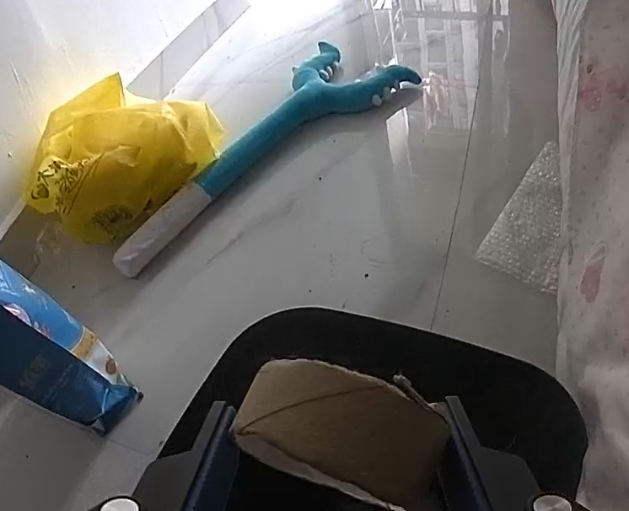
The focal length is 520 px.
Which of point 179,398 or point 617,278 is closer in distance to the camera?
point 617,278

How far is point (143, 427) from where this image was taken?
60.8 centimetres

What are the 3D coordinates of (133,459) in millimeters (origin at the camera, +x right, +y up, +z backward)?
(-226, -250, -580)

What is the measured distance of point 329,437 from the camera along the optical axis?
86 mm

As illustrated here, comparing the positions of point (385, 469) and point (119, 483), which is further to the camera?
point (119, 483)

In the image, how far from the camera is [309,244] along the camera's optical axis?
743 millimetres

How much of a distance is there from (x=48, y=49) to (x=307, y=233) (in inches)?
23.44

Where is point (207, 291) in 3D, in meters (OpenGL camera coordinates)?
(-0.152, -0.050, -0.728)

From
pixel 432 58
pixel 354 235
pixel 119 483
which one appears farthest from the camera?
pixel 432 58

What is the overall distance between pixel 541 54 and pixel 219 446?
1093 millimetres

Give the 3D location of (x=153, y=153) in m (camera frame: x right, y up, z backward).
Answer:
(-0.254, 0.161, -0.783)

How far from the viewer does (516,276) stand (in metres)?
0.630

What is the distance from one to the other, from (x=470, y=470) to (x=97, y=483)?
0.618 metres

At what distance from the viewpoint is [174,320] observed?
2.317ft

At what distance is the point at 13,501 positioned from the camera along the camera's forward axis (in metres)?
0.565

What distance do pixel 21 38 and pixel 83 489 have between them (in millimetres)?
734

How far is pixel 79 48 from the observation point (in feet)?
2.882

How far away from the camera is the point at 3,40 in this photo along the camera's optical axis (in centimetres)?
71.6

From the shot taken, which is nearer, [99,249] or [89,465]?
[89,465]

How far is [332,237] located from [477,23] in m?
0.724

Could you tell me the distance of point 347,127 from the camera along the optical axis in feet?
2.975

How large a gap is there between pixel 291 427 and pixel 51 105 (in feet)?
3.113

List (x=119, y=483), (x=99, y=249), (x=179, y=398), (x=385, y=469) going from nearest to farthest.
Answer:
(x=385, y=469) < (x=119, y=483) < (x=179, y=398) < (x=99, y=249)
